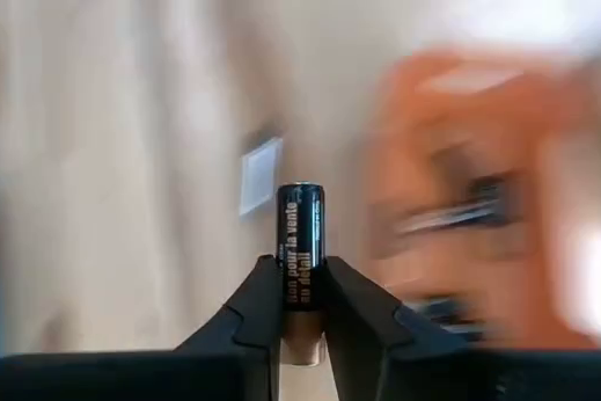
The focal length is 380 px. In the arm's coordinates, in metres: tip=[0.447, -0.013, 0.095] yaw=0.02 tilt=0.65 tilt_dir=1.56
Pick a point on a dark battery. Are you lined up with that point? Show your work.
Dark battery: at (299, 246)
Spot straight below the gripper: (303, 274)
Offset right in the picture ≈ -0.003 m
Offset up in the picture ≈ 0.005 m
Picture right, in the arm's axes = (cos(yaw), sin(yaw)) = (cos(0.02), sin(0.02)) = (1.000, 0.020)
Picture up, in the arm's axes = (-sin(yaw), cos(yaw)) = (-0.020, 1.000)
Move = offset right × picture right + offset up × picture up = -0.003 × (1.000, 0.020) + 0.005 × (-0.020, 1.000) = (-0.003, 0.005) m
Target = tip + move = (0.447, -0.013) + (-0.003, 0.005) = (0.444, -0.008) m
Distance to move = √((-0.003)² + 0.005²) = 0.006 m
Lined up (within 0.02 m)? 0.006 < 0.02, so yes
